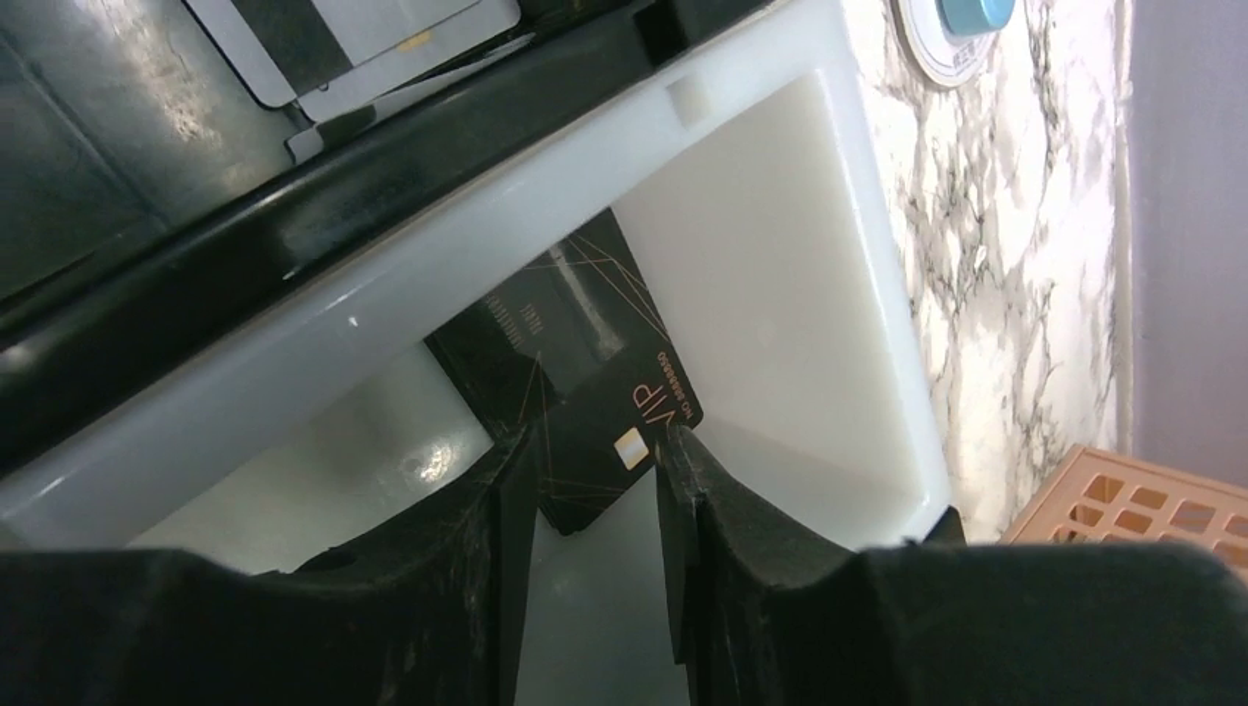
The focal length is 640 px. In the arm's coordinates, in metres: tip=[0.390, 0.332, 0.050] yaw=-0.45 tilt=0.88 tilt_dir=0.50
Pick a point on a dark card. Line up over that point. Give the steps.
Dark card: pixel (557, 353)
Where the gripper would land: (547, 411)
Gap right in the picture ≈ 0.002 m
Gap up in the picture ≈ 0.016 m
Picture right, in the arm's axes = (cos(yaw), sin(yaw)) = (cos(-0.45), sin(-0.45)) = (0.900, -0.435)
Picture up, in the arm's axes = (-sin(yaw), cos(yaw)) = (0.435, 0.900)
Move = gap right · picture right + gap up · picture up = 0.002 · (0.900, -0.435) + 0.016 · (0.435, 0.900) = (0.009, 0.014) m
New position = tip + move = (0.390, 0.332) + (0.009, 0.014) = (0.399, 0.346) m
Distance to move = √(0.009² + 0.014²) = 0.017 m
Lined up already (within 0.02 m)? 0.017 < 0.02, so yes
